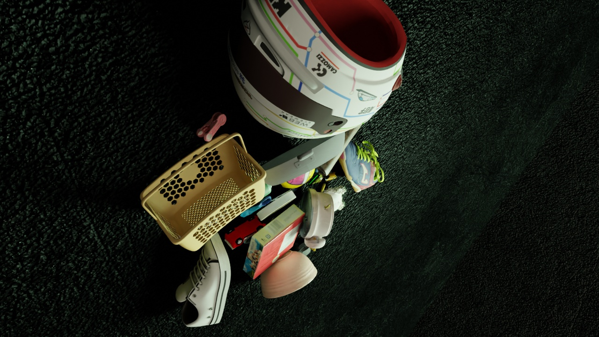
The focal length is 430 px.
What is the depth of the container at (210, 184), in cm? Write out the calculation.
Edge pixels: (160, 227), (251, 156)
Actual span across the view: about 19.2 cm
Span in pixels = sqrt((251 - 160)^2 + (227 - 156)^2) = 115 px
Distance = focal length * actual span / span in pixels = 430 * 19.2 / 115 = 71.8 cm
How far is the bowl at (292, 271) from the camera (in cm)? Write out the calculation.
Edge pixels: (262, 294), (309, 259)
Actual span across the view: about 14.9 cm
Span in pixels = sqrt((309 - 262)^2 + (294 - 259)^2) = 59 px
Distance = focal length * actual span / span in pixels = 430 * 14.9 / 59 = 108.6 cm
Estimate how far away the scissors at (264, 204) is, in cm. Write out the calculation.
Edge pixels: (244, 217), (284, 193)
Actual span across the view: about 10.2 cm
Span in pixels = sqrt((284 - 244)^2 + (217 - 193)^2) = 47 px
Distance = focal length * actual span / span in pixels = 430 * 10.2 / 47 = 93.3 cm
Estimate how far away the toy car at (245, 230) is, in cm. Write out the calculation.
Edge pixels: (226, 243), (260, 221)
Actual span across the view: about 8.9 cm
Span in pixels = sqrt((260 - 226)^2 + (243 - 221)^2) = 40 px
Distance = focal length * actual span / span in pixels = 430 * 8.9 / 40 = 95.7 cm
